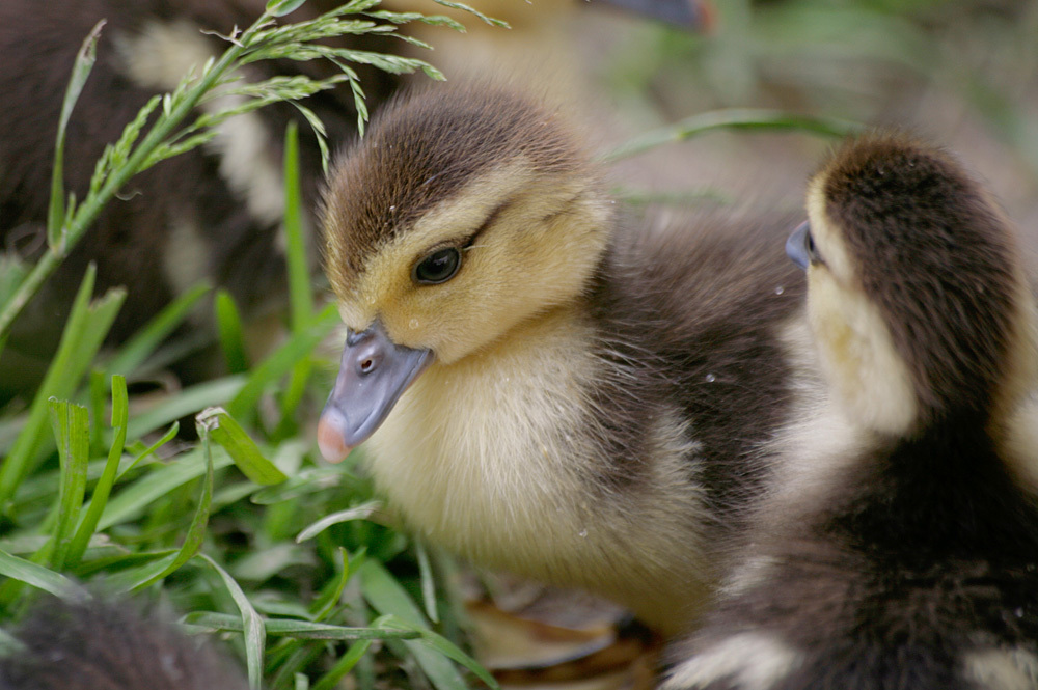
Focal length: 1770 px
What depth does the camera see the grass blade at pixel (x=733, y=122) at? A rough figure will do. 24 centimeters.
